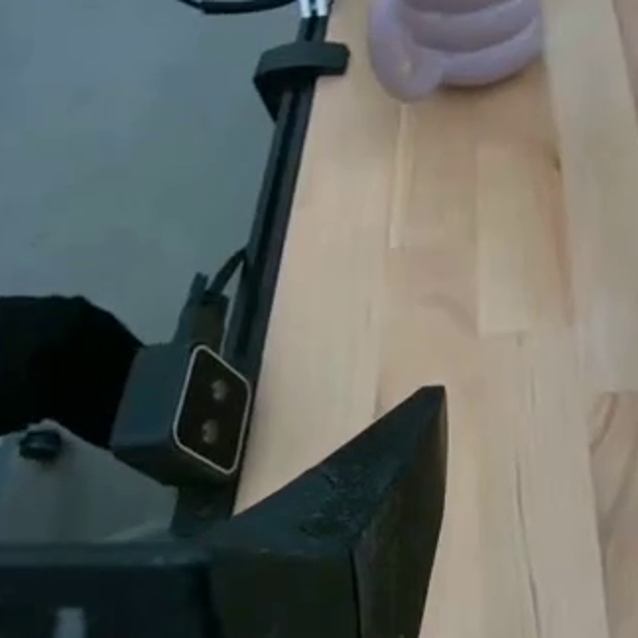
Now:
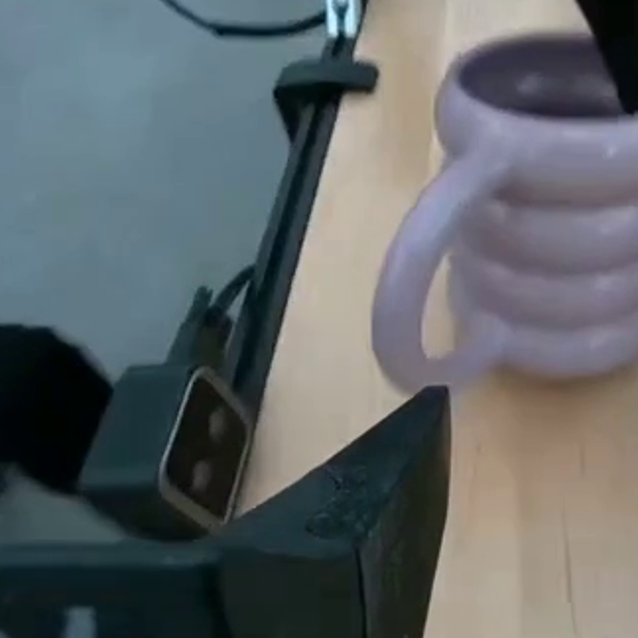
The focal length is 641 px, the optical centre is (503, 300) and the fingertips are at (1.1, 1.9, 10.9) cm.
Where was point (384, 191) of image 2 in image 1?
[359, 173]
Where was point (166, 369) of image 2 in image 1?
[171, 347]
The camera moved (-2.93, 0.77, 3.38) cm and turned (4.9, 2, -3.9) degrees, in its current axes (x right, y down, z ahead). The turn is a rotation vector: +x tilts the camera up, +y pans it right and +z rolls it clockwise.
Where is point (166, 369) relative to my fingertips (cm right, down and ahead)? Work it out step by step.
In image 1: (171, 347)
Lens distortion: small
Without the rotation = (171, 347) rotated by (-4.9, -2, 3.9) degrees = (135, 380)
Disparity in x = 135 - 166 = -31 px
Pixels from centre = 135 - 503 = -368 px
Depth = (focal length × move right - pixels from centre × move ahead) / disparity = (641 × (-2.93) - (-368) × 3.38) / (-31) = (-1878.13 - (-1243.84)) / (-31) = -634.29 / (-31) = 20.5 cm
Right of the camera = (x - centre x) × depth / focal length = (166 - 503) × 20.5 / 641 = -10.8 cm
Down from the camera = (y - centre y) × depth / focal length = (369 - 300) × 20.5 / 641 = 2.2 cm
Offset = (right, down, depth) - fingertips = (-10.8, 2.2, 20.5) - (1.1, 1.9, 10.9) = (-11.9, 0.3, 9.6) cm
Would the fingertips close on that exact spot? no
